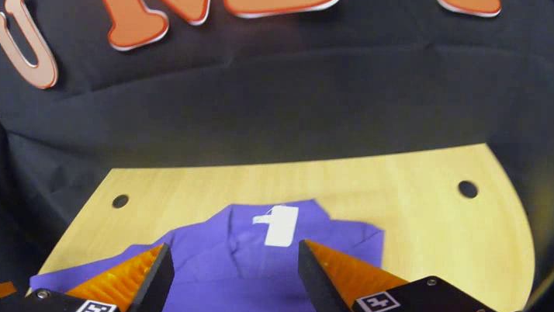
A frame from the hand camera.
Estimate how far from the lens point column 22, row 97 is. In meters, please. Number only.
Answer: 0.374
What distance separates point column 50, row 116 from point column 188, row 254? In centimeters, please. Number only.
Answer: 54.3
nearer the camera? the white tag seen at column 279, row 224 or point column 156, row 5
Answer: point column 156, row 5
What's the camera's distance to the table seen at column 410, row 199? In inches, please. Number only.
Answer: 17.8
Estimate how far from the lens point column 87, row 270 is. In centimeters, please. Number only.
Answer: 35.6
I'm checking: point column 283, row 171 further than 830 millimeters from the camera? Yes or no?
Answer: no
